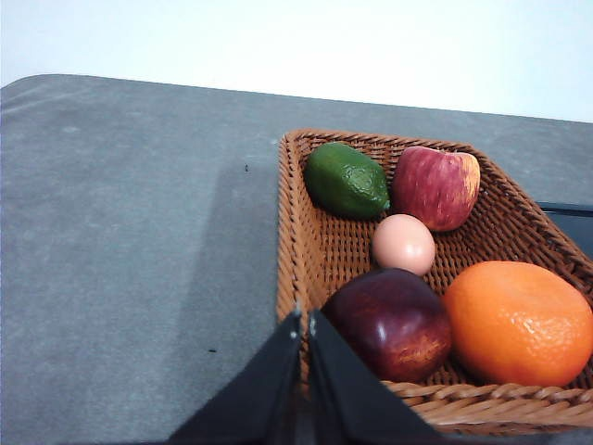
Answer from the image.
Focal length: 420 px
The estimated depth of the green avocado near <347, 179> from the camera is 13.7 in.
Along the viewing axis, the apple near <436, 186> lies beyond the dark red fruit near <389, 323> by 5.3 in.
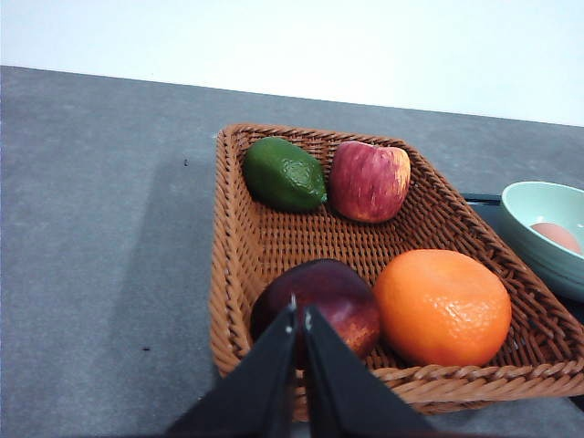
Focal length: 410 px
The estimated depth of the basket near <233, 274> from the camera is 8.4 in.
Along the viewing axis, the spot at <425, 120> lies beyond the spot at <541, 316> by 19.1 in.
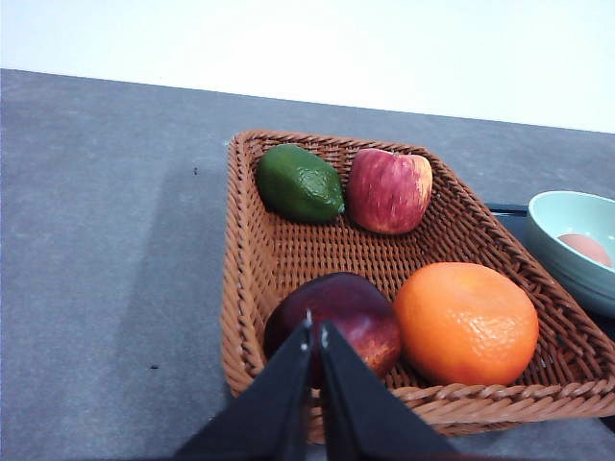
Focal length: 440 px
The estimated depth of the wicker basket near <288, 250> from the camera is 13.3 in.
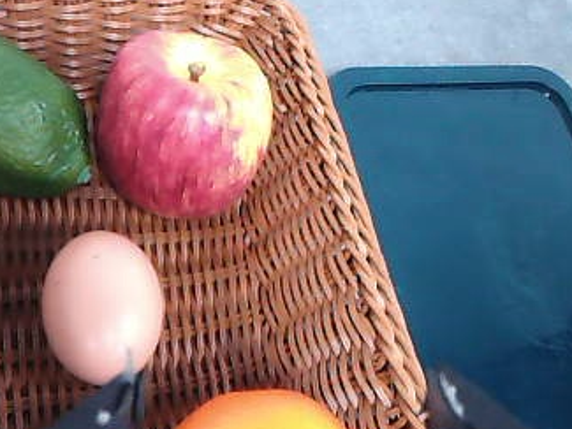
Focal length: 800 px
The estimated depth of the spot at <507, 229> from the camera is 16.5 in.
